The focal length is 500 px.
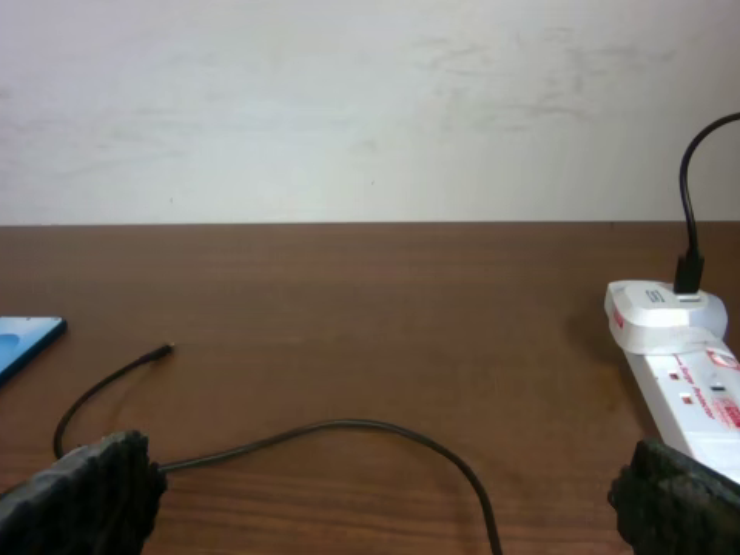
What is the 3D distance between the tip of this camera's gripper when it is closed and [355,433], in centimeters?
24.6

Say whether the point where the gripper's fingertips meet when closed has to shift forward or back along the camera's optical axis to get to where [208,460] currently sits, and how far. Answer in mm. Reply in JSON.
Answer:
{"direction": "forward", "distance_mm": 224}

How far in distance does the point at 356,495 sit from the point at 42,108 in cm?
61.5

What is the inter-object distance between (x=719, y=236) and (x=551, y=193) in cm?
19.1

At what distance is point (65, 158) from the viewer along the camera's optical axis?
25.69 inches

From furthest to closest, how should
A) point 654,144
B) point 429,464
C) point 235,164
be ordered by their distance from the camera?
point 235,164 → point 654,144 → point 429,464

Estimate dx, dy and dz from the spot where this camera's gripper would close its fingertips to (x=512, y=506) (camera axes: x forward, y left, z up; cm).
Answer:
(17.9, -7.6, -9.3)

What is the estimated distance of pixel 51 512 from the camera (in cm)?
7.0

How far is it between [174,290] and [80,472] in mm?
468

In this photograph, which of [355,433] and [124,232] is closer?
[355,433]

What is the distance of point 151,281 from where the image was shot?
1.769ft

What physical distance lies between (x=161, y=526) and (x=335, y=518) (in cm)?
9.7

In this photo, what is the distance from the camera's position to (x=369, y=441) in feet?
1.063

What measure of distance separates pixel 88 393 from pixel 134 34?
40.9 cm

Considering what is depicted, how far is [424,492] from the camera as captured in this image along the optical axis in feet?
0.941

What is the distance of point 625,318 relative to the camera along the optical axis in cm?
33.9

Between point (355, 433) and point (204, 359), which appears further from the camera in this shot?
point (204, 359)

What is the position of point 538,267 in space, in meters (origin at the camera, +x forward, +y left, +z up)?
(0.510, -0.175, 0.010)

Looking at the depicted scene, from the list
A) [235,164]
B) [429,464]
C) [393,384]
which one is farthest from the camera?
[235,164]

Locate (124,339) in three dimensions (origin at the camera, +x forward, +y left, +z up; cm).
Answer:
(44.6, 21.4, -5.5)

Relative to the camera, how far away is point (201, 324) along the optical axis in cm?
45.9

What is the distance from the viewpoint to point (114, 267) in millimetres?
575

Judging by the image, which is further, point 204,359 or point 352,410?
point 204,359

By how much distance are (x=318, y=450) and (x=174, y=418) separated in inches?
4.33

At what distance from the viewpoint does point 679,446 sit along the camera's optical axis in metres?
0.280

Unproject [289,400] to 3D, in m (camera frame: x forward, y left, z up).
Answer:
(0.364, 0.058, -0.088)

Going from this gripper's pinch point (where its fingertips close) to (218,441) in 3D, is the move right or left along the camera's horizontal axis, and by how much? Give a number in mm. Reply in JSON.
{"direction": "left", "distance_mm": 103}
